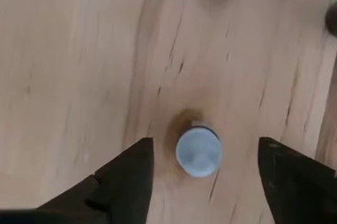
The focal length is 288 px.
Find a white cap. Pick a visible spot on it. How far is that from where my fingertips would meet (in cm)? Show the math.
Where the fingertips would meet: pixel (211, 149), depth ≈ 10.9 cm
White cap: pixel (199, 152), depth ≈ 11.1 cm
Ahead = object depth - fingertip depth = 11.1 - 10.9 = 0.2 cm
Right of the fingertips ≈ -0.5 cm
Down from the fingertips ≈ 0.1 cm
Straight-line distance = √(ahead² + right² + down²) = √(0.2² + (-0.5)² + 0.1²) = 0.5 cm
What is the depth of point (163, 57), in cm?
14.4
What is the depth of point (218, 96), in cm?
14.4
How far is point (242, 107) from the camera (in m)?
0.144
